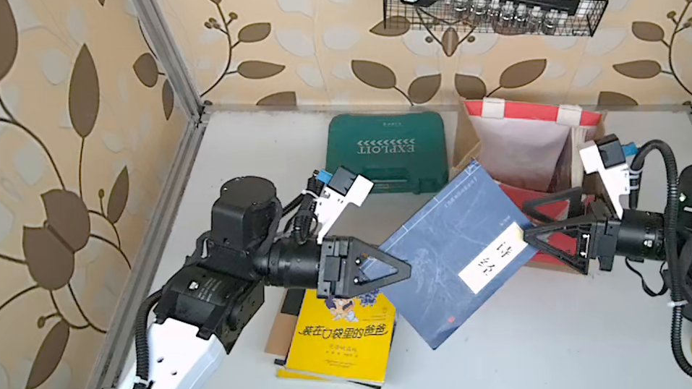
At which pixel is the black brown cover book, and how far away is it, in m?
(279, 339), 0.791 m
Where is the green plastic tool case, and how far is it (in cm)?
(406, 151), 107.8 cm
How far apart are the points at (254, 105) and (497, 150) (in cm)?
60.4
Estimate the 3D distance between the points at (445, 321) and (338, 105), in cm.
74.9
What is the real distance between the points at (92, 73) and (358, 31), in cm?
48.5
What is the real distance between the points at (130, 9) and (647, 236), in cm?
98.2
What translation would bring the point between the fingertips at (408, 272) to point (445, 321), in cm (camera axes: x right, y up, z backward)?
4.2, -5.5, 0.2
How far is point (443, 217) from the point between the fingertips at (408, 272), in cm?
7.4
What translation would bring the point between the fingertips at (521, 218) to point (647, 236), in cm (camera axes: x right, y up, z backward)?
12.9, -1.4, 5.7
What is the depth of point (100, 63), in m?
0.90
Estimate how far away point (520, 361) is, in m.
0.87
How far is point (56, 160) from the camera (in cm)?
80.4
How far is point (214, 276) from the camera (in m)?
0.53
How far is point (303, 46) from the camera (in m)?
1.12
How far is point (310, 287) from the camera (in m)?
0.58
